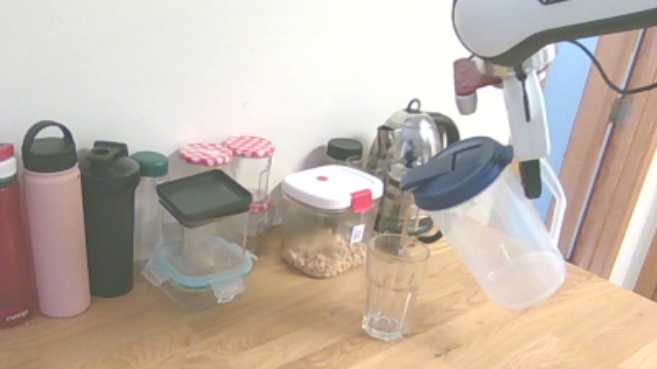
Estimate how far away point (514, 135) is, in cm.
66.7
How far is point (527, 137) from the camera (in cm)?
66.4
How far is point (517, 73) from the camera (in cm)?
65.9
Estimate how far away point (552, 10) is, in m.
0.506
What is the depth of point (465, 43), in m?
0.585
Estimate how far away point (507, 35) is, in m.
0.545
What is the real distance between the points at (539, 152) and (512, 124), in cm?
4.2
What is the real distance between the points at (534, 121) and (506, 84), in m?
0.055
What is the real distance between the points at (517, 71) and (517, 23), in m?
0.139
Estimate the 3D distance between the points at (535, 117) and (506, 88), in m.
0.047
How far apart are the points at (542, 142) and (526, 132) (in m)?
0.020
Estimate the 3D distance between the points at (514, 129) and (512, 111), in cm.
1.9
